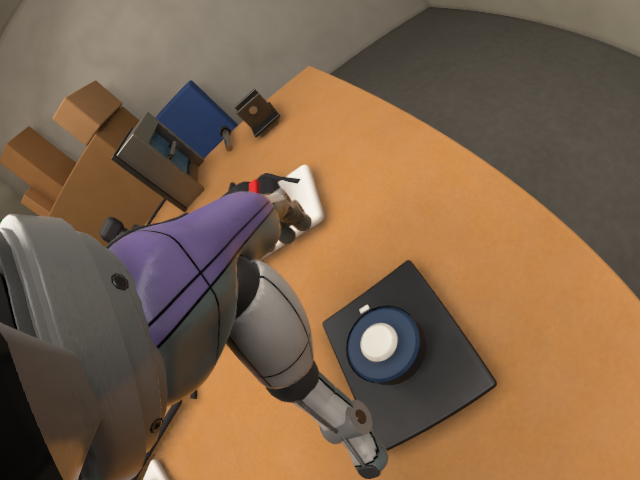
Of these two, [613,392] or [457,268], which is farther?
[457,268]

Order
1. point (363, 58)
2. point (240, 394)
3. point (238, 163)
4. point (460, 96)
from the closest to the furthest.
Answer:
point (240, 394) < point (238, 163) < point (460, 96) < point (363, 58)

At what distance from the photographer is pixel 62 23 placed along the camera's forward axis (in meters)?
1.351

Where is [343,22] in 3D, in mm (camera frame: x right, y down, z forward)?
(216, -1995, 2252)

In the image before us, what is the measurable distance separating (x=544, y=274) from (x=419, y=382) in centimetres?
16.5

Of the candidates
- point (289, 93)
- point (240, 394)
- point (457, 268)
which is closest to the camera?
point (457, 268)

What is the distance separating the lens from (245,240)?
9.8 cm

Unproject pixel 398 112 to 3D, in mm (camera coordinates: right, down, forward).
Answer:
(142, -230, 497)

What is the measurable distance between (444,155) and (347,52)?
2656 millimetres

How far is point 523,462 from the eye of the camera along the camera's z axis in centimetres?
16.7

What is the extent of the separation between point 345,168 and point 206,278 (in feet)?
1.492

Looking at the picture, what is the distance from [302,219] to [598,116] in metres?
1.554

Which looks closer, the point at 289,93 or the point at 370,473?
the point at 370,473

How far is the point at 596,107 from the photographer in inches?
35.11

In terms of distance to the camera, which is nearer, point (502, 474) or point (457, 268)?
point (502, 474)

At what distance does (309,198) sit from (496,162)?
1.054 m

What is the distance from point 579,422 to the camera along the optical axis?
155mm

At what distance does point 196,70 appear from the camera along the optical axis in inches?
84.39

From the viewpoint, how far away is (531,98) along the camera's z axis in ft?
3.764

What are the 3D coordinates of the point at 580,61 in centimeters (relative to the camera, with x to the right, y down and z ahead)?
(148.2, -101.6, 102.9)

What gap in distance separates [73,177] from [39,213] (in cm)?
68.2

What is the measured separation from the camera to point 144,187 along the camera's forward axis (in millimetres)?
1779

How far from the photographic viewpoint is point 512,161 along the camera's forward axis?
3.535 ft
